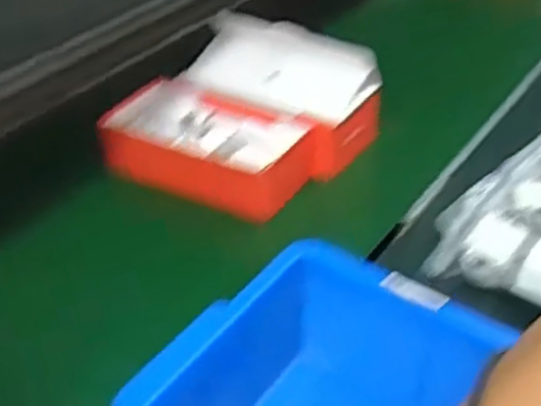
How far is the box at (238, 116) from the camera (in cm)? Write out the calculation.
Edge pixels: (97, 124), (379, 124)
True span: about 26.1 cm
Span in the image = 379 - 97 = 282 px
Focal length: about 750 px
Depth = focal length * true span / span in the image = 750 * 26.1 / 282 = 69.4 cm
